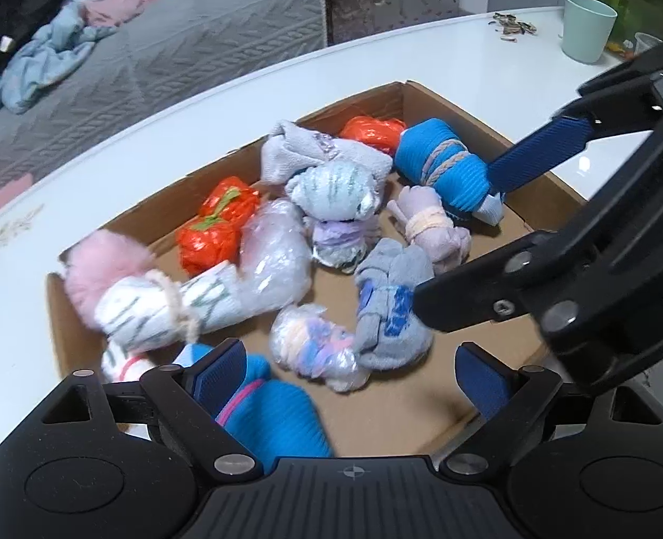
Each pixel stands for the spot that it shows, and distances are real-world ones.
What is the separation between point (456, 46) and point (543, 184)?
0.985ft

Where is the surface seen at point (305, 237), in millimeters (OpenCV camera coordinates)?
(-16, -20, 244)

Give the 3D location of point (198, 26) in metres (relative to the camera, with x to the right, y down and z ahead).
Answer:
(-0.350, -0.611, 0.819)

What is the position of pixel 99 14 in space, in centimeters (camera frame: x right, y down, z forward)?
(-69.2, -72.5, 81.3)

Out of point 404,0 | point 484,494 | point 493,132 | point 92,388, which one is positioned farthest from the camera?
point 404,0

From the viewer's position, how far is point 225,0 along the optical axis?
83.3cm

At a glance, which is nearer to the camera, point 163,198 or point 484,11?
point 163,198

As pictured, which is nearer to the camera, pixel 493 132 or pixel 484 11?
pixel 493 132

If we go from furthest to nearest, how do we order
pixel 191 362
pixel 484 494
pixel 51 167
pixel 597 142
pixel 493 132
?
pixel 51 167 → pixel 597 142 → pixel 493 132 → pixel 191 362 → pixel 484 494

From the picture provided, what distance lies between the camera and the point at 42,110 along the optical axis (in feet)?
2.430

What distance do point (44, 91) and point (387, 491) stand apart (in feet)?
3.726

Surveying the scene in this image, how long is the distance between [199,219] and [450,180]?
0.169 metres

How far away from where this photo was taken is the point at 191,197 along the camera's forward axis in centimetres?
27.3

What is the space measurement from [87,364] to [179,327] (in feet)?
0.241

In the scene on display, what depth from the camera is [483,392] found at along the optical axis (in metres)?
0.107

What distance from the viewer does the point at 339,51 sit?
433 mm

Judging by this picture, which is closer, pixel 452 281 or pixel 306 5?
pixel 452 281

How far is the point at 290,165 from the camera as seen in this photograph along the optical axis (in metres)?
0.250

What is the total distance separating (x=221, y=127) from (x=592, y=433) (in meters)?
0.388

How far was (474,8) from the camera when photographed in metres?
1.245

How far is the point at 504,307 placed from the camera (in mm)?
89

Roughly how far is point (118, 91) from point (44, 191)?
2.062ft

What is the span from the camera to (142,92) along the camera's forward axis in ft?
2.831
